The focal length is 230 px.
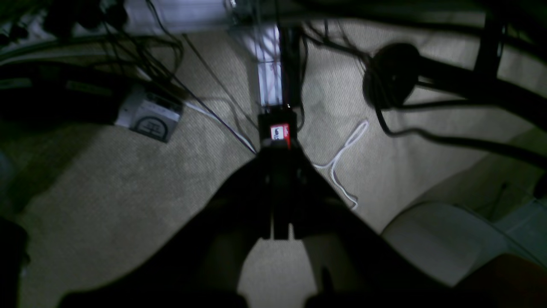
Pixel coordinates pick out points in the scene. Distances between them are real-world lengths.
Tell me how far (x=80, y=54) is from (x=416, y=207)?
1.587 meters

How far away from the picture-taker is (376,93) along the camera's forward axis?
86.8 centimetres

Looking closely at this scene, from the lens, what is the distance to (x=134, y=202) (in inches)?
26.02

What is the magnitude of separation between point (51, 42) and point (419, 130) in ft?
4.051

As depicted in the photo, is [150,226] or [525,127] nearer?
[150,226]

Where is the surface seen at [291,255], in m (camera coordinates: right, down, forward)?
(0.063, 0.460, 1.082)

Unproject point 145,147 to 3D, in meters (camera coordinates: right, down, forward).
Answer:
(-0.346, -0.023, 0.603)

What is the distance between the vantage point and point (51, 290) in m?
0.690

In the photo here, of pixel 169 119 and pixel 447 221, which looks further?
pixel 447 221

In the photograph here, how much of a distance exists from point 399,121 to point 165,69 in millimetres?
901

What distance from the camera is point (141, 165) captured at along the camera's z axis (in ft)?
2.036

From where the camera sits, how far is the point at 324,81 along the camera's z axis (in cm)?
77.0

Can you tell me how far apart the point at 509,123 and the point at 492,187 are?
0.475 metres

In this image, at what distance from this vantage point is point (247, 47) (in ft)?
1.831

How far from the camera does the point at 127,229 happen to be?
27.20 inches

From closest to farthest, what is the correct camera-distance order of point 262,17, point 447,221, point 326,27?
point 262,17, point 326,27, point 447,221

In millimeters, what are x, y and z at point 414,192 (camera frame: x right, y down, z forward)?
(750, 196, 1271)

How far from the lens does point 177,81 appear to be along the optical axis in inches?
22.35

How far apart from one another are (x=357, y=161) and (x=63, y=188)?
98.0cm

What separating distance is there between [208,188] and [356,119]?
0.593m

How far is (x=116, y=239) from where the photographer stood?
691 millimetres

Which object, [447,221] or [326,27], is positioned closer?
[326,27]

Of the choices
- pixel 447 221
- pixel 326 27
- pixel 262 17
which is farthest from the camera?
pixel 447 221
